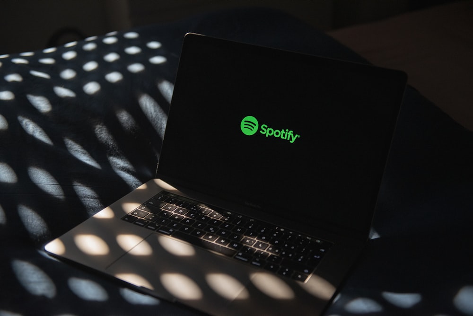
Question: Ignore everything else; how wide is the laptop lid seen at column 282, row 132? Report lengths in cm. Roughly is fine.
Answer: 32cm

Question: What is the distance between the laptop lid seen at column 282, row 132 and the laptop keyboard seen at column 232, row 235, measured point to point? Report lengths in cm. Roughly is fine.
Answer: 17cm

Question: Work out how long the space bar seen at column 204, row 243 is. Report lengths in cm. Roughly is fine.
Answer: 9cm

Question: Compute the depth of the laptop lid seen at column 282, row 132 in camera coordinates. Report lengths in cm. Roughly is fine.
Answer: 105cm

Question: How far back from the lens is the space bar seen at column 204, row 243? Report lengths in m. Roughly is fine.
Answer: 0.98m

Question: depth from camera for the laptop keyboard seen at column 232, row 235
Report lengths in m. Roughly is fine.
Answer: 0.99m

